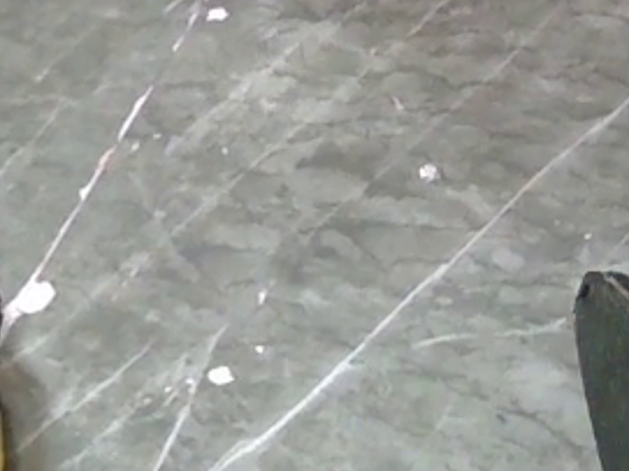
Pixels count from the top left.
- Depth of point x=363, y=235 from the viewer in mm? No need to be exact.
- 332 mm
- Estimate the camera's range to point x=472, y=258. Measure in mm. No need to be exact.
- 318 mm
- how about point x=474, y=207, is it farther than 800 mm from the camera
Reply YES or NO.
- NO
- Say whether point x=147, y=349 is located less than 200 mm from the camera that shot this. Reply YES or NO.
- NO
